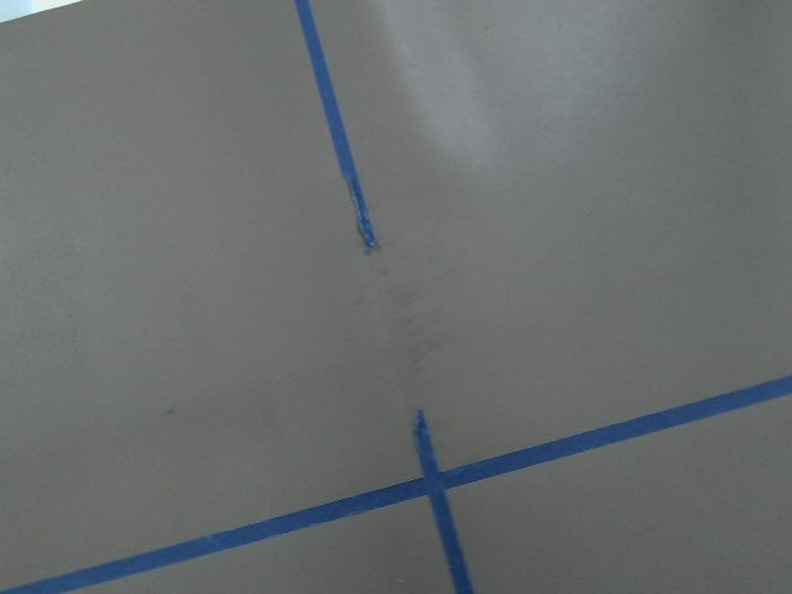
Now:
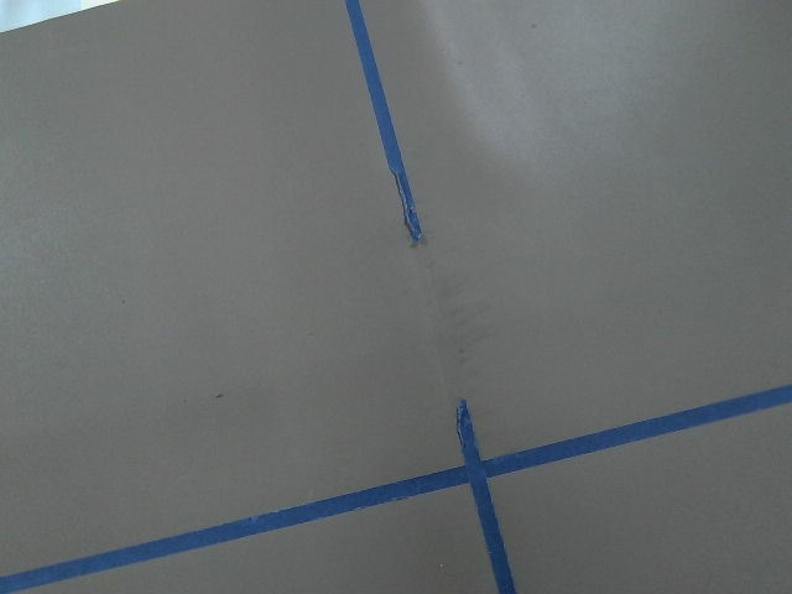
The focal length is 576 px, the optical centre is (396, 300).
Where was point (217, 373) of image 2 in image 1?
[168, 389]
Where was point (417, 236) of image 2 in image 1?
[370, 244]
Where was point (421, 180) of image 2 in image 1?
[375, 186]
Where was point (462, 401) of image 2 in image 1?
[419, 411]
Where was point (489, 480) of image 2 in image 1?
[448, 492]
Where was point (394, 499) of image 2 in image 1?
[351, 513]
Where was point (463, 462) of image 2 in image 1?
[421, 473]
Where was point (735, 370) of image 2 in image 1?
[692, 372]
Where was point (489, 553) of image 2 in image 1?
[448, 566]
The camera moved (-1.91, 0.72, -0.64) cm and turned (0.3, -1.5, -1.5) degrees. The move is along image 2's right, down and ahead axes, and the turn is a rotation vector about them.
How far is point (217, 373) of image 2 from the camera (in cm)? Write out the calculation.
Same point in image 1: (168, 389)
Lens distortion: small
With the camera's turn undone = (168, 389) rotated by (-0.3, 1.5, 1.5) degrees = (183, 385)
Disparity in x = 183 − 217 = -34 px
Pixels from centre = 183 − 396 = -213 px
Depth = (focal length × move right − pixels from centre × move ahead) / disparity = (576 × (-1.91) − (-213) × (-0.64)) / (-34) = (-1100.16 − 136.32) / (-34) = -1236.48 / (-34) = 36.4 cm
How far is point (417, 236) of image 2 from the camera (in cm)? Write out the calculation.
Same point in image 1: (370, 244)
Lens distortion: small
With the camera's turn undone = (370, 244) rotated by (-0.3, 1.5, 1.5) degrees = (387, 247)
Disparity in x = 387 − 417 = -30 px
Pixels from centre = 387 − 396 = -9 px
Depth = (focal length × move right − pixels from centre × move ahead) / disparity = (576 × (-1.91) − (-9) × (-0.64)) / (-30) = (-1100.16 − 5.76) / (-30) = -1105.92 / (-30) = 36.9 cm
